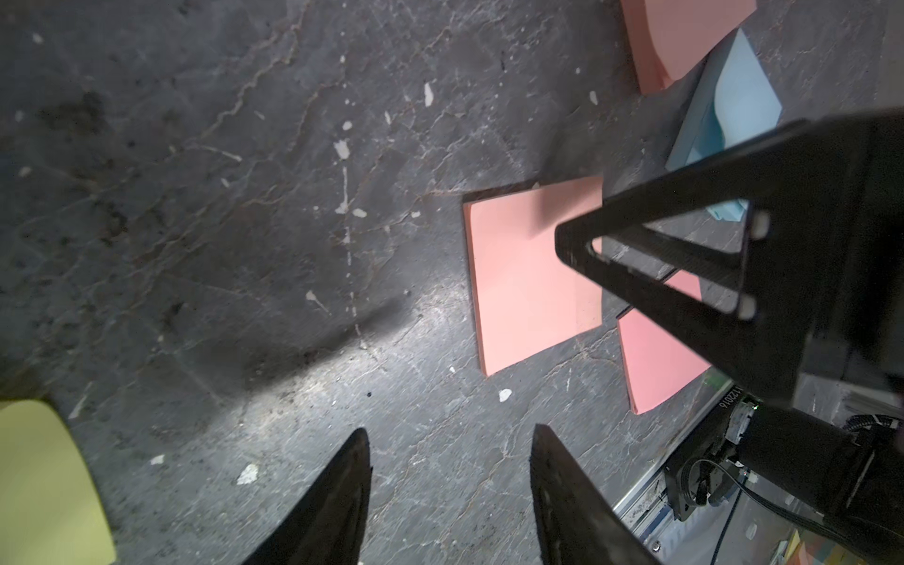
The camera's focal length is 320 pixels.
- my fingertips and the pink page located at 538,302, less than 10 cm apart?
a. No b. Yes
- b
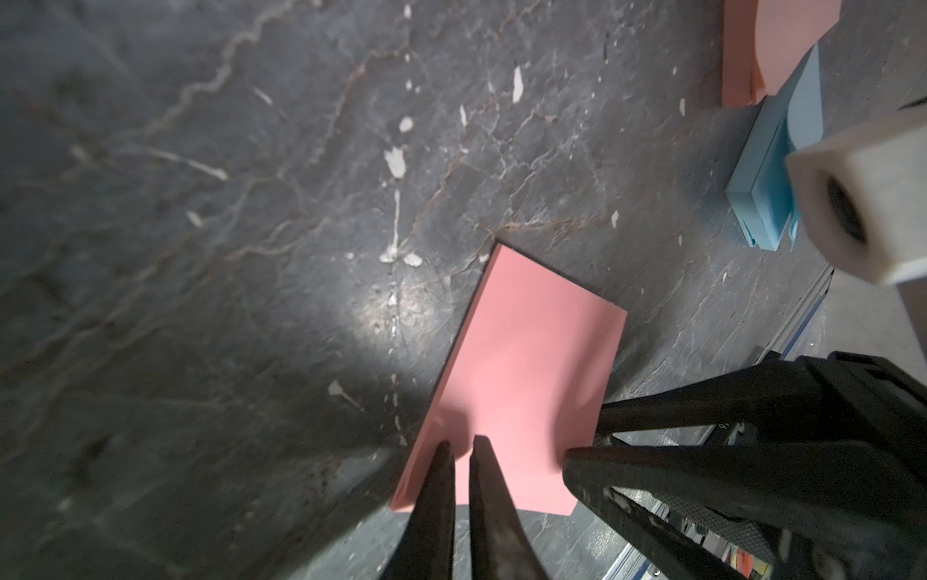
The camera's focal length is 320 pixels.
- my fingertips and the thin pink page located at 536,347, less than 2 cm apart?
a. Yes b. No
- b
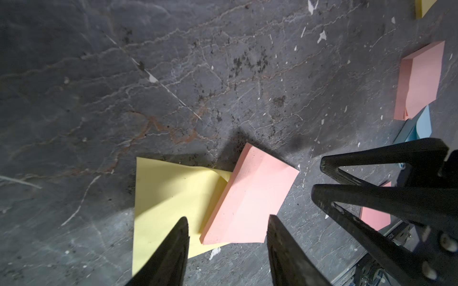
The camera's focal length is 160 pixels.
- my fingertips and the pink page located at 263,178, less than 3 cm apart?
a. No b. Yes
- a
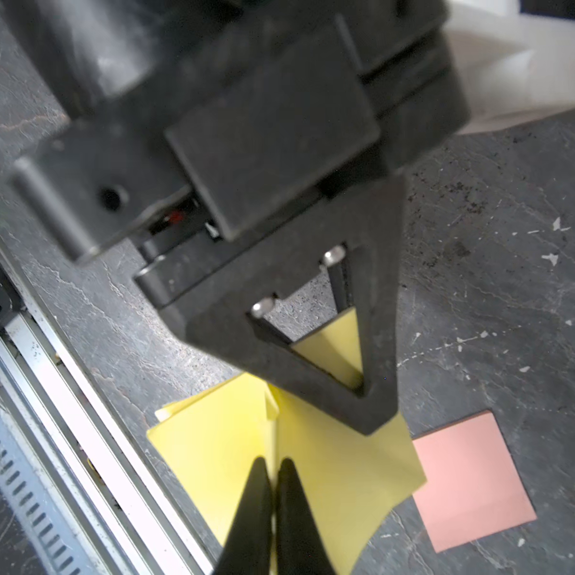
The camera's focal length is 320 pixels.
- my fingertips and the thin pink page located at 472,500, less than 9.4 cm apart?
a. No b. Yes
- a
